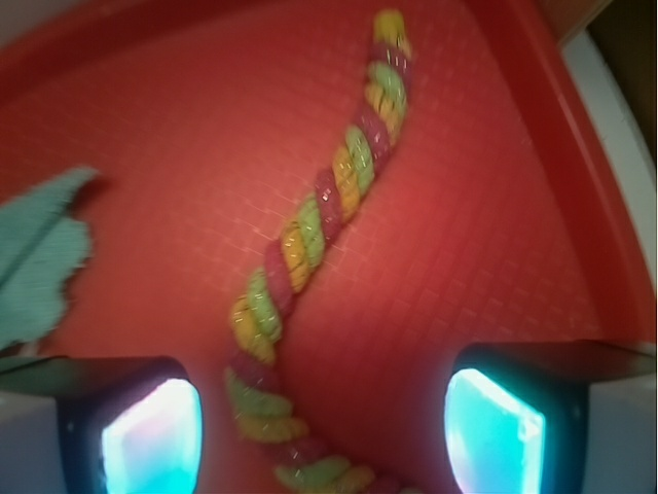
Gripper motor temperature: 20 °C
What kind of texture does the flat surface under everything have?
It has a fine, raised crisscross texture.
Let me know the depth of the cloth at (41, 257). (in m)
0.123 metres
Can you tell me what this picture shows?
A twisted, rope-like strand in pink, green and yellow-orange lies curved on a red tray, with a teal piece at the left and two glowing gripper fingers at the bottom.
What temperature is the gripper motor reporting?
20 °C
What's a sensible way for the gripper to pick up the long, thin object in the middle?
Close the fingers gently across its middle and lift slowly, as it may bend or sag at the ends.
